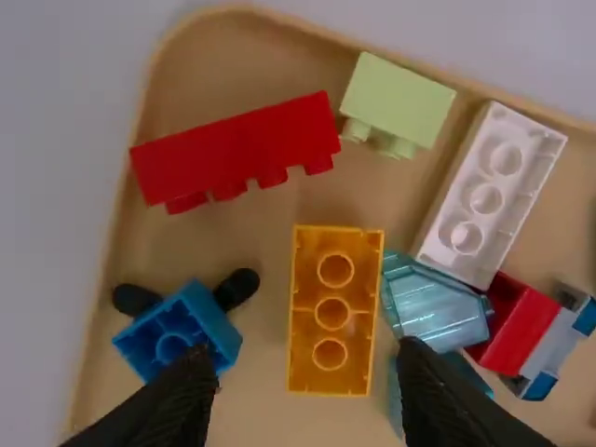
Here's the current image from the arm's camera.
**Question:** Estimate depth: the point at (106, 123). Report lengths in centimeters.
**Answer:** 14.8

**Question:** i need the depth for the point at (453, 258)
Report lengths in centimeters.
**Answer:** 14.4

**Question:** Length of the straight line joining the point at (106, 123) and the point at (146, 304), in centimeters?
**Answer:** 7.6

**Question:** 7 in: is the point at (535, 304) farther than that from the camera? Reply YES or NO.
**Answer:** NO

